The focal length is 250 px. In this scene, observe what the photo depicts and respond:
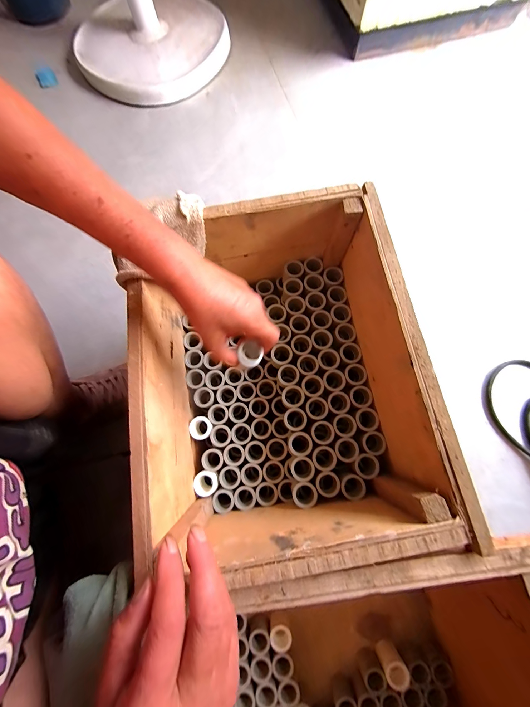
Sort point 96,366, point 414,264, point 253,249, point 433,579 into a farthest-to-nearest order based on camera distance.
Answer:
point 414,264
point 96,366
point 253,249
point 433,579

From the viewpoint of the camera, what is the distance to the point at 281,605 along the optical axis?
20.4cm

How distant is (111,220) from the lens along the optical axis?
202 millimetres

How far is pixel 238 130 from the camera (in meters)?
0.723

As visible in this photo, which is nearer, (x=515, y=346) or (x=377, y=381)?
(x=377, y=381)

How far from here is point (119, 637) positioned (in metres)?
0.141

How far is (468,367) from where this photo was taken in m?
0.544

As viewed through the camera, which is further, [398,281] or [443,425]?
[398,281]

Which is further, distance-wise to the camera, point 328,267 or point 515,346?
point 515,346

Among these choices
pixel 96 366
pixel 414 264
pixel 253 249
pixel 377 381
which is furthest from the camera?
pixel 414 264

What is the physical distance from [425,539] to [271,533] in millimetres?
142

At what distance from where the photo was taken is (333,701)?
0.348m

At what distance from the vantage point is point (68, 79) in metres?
0.769

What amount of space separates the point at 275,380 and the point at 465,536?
26.9 cm

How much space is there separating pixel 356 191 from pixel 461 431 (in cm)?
48.4

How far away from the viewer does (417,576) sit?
213 mm

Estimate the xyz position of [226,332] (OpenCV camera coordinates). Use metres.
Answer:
(-0.041, -0.021, 0.256)

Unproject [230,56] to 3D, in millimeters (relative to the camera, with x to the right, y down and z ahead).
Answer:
(-110, -917, 813)

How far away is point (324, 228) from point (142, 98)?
0.796 meters

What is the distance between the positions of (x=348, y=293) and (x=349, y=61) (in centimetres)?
87.4

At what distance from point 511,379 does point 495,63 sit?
103.8 cm

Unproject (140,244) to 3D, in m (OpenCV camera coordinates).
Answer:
(-0.105, -0.090, 0.208)

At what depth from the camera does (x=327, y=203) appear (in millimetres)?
324
